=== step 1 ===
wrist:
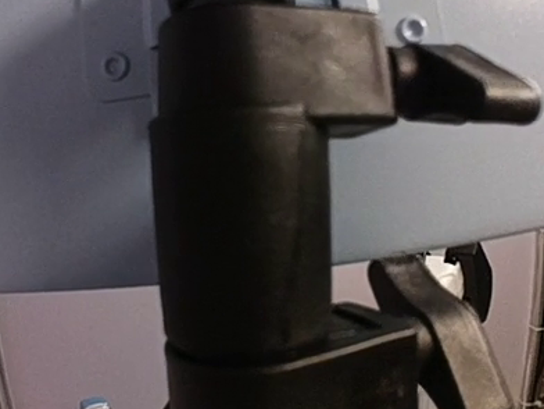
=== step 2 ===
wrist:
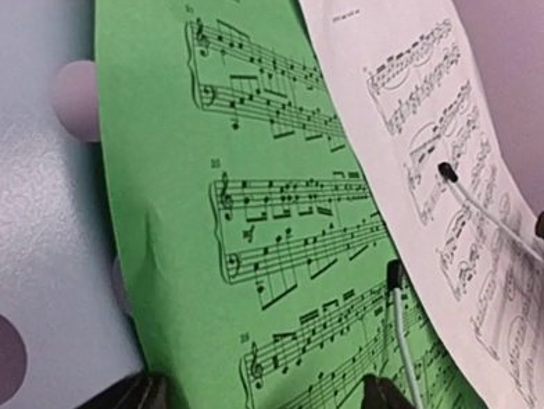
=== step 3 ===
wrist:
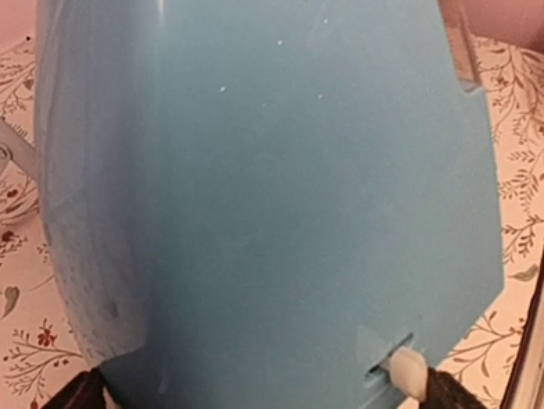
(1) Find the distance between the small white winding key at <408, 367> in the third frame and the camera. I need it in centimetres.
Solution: Approx. 9.3 cm.
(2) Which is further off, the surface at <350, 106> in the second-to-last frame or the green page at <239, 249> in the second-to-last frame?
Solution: The surface at <350, 106> in the second-to-last frame.
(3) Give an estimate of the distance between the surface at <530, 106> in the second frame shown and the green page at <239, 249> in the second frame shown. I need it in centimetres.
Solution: Approx. 75.2 cm.
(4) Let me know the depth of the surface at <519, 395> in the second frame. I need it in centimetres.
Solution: Approx. 22.8 cm.
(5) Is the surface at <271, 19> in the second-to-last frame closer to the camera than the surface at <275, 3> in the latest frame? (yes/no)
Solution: No.
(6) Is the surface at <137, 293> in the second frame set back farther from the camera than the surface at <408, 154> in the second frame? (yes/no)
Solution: No.
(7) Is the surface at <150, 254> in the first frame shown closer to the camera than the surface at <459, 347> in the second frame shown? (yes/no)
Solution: Yes.
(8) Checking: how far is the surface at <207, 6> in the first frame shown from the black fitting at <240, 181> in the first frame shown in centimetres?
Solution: Approx. 2.0 cm.
